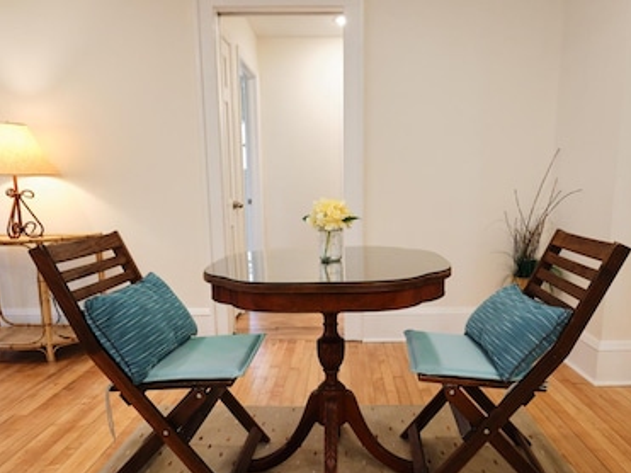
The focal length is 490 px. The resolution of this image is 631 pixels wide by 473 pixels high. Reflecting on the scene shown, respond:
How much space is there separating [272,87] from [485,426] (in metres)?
4.27

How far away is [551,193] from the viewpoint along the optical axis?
10.1 feet

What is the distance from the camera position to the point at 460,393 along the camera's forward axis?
1491 mm

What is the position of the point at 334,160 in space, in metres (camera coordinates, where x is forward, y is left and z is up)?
(5.09, -0.20, 0.76)

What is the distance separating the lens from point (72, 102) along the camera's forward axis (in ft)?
10.6

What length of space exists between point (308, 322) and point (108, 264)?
218cm

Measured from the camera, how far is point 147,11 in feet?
10.3

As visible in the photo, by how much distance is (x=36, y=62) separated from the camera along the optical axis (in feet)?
10.6

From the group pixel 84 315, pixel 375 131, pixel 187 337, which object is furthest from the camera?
pixel 375 131

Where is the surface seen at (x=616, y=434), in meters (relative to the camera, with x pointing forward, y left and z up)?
(1.95, -1.29, -0.85)

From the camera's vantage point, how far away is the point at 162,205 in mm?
3276

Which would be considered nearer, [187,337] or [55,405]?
[187,337]

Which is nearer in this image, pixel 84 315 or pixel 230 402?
pixel 84 315

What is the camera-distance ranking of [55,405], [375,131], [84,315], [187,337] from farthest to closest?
[375,131] > [55,405] > [187,337] > [84,315]

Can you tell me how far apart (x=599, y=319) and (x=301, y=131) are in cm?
341

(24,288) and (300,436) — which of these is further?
(24,288)

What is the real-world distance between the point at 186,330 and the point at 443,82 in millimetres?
2231

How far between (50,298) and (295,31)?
322 cm

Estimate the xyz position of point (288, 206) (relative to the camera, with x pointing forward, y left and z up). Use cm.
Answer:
(517, 27, 29)

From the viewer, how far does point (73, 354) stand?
123 inches

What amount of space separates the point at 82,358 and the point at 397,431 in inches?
81.7

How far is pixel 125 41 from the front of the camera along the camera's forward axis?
3182mm

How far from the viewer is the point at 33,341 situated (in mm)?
2957
